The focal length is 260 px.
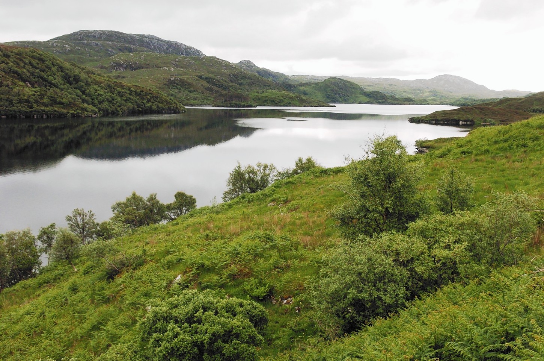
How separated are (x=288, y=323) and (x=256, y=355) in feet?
7.70

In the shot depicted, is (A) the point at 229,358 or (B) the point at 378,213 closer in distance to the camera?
(A) the point at 229,358

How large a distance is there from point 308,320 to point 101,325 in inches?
402

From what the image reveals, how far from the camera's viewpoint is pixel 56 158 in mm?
70562

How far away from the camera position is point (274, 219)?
71.4ft

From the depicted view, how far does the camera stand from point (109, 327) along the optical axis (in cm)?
1211

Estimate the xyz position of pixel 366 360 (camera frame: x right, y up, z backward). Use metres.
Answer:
(2.08, -3.93, -5.80)

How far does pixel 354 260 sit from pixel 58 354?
13.6m

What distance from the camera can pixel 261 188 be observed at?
4862cm

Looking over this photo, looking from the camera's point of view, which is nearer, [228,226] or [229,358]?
[229,358]

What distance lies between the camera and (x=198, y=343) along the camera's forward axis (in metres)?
7.62

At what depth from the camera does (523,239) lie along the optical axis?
921 cm

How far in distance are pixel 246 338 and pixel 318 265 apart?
620cm

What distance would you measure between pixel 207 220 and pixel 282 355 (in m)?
18.3

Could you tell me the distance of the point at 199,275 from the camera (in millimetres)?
14570

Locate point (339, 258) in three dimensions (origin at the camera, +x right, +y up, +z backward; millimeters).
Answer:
(2193, -2540, -8578)

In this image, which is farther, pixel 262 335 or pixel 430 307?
pixel 262 335

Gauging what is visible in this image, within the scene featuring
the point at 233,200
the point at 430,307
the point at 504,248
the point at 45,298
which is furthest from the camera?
the point at 233,200

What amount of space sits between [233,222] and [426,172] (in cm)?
1823

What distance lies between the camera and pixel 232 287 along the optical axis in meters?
13.1

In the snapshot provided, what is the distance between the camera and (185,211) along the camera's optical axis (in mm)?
45750

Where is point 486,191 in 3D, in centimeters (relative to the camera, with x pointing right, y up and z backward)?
(1494, -77, -1839)

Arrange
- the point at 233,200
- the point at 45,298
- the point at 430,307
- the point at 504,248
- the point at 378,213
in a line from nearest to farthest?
the point at 430,307 → the point at 504,248 → the point at 378,213 → the point at 45,298 → the point at 233,200
